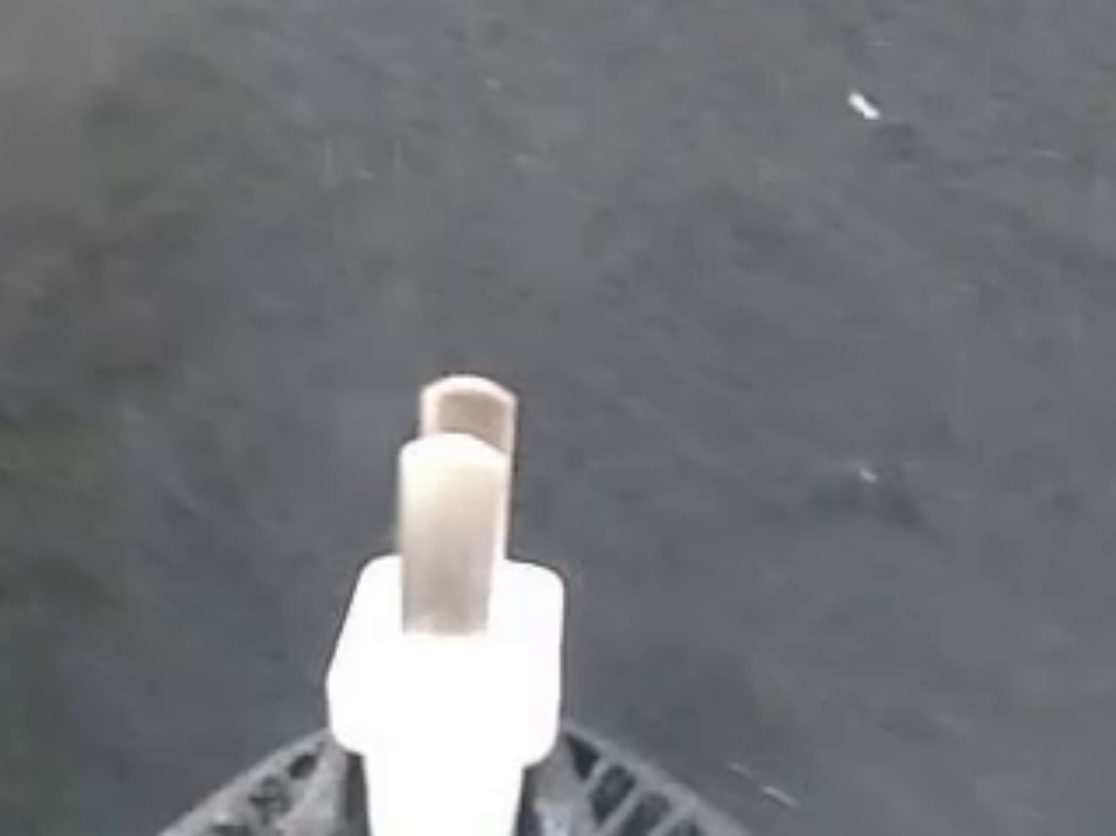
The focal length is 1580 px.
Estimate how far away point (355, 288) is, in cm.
16.9
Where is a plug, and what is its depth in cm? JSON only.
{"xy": [456, 624], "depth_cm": 10.6}
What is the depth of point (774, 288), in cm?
18.0
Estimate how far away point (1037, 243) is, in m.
0.19
